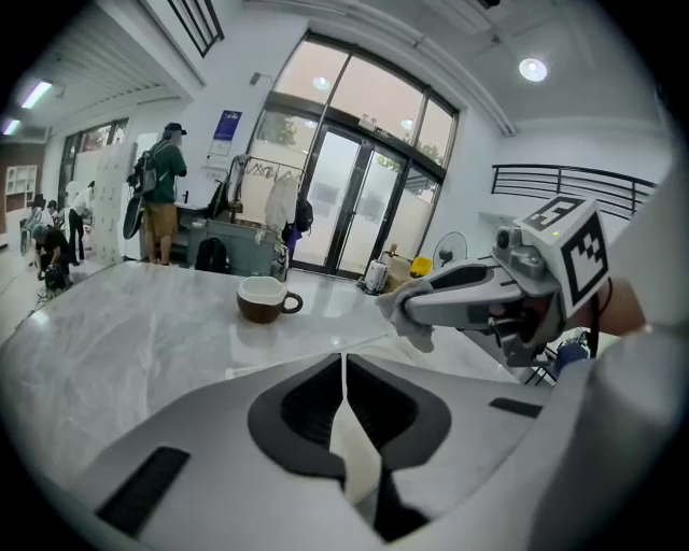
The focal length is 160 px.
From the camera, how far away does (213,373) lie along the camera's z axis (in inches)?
6.65

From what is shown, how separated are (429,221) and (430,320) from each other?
12.101ft

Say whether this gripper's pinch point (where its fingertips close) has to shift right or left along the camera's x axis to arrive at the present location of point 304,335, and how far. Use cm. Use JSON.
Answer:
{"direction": "left", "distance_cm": 8.8}

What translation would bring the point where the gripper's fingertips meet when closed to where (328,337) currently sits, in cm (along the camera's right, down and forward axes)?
(-3.9, 7.4, 22.1)

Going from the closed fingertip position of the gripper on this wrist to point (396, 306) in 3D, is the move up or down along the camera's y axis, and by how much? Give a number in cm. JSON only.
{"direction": "up", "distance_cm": 2.3}

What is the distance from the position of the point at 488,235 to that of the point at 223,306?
3309 millimetres

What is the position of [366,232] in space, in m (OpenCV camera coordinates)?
(0.413, -0.798, 2.895)

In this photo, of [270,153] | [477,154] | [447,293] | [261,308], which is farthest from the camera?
[477,154]

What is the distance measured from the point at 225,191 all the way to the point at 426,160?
347.1 centimetres

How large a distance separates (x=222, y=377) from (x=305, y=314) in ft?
0.74

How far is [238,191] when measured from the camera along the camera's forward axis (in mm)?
1889

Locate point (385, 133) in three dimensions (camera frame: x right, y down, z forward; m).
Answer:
(0.723, -2.458, 2.228)

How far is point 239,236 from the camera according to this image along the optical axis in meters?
1.71

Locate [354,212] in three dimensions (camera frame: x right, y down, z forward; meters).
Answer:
(0.186, -1.102, 2.681)

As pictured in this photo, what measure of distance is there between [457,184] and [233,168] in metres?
3.85

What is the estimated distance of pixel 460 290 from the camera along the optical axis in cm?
12.6

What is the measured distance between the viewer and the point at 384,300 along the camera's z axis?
17.7 cm

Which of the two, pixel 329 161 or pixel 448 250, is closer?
pixel 329 161

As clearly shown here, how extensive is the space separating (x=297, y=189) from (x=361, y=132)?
1.51 m

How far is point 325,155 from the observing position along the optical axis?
221.5cm

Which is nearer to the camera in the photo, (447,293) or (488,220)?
(447,293)

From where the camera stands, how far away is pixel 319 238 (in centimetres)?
270.7

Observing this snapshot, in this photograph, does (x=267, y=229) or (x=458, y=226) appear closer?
(x=267, y=229)

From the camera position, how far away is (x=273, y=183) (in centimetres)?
204.6

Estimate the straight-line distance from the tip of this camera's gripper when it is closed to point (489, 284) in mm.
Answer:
124

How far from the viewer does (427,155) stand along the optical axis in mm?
2617

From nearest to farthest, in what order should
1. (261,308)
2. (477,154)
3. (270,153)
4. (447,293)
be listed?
1. (447,293)
2. (261,308)
3. (270,153)
4. (477,154)
